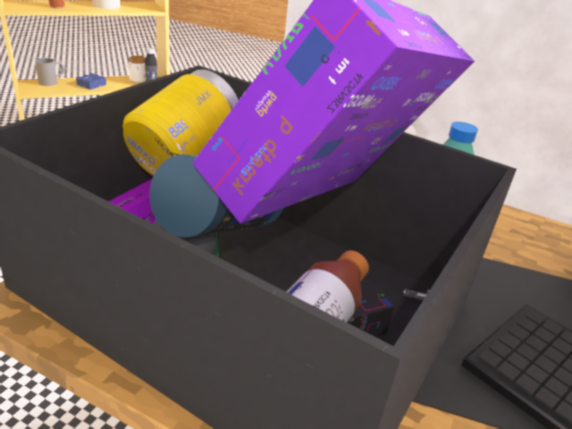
Relative to the camera, point column 248, row 213 sits at a depth of 39.4 cm.
The distance from the camera to the jar seen at column 178, row 119 is 51.5 cm.
The distance from the camera to the box seen at column 329, row 103 is 34.2 cm.
Measured from the camera, the farther of point column 425, row 273 and point column 564, row 178 is point column 564, row 178.
